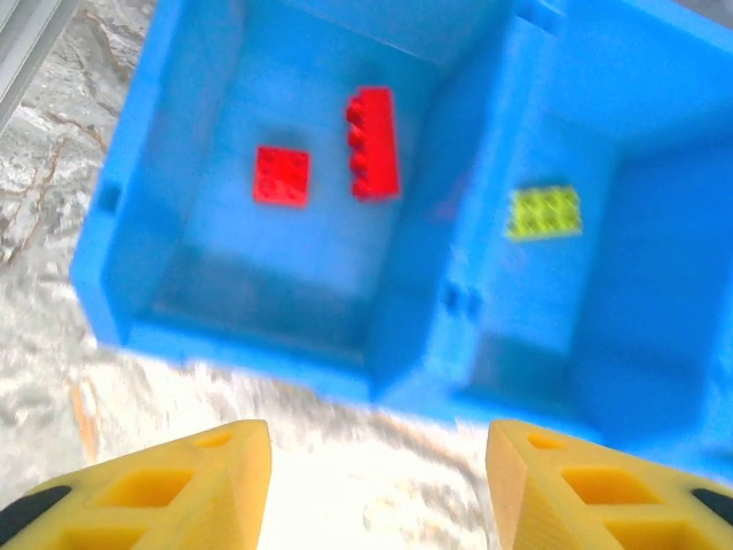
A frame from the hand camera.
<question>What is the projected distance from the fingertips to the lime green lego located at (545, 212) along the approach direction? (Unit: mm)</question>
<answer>Approx. 236 mm</answer>
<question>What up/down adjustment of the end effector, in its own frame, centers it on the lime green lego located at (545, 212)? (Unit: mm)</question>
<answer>Down: 24 mm</answer>
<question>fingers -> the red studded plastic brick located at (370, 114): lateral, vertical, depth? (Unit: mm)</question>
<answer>Left: 5 mm; up: 43 mm; forward: 212 mm</answer>
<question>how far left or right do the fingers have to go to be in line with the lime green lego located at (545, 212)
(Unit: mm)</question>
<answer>Right: 118 mm</answer>
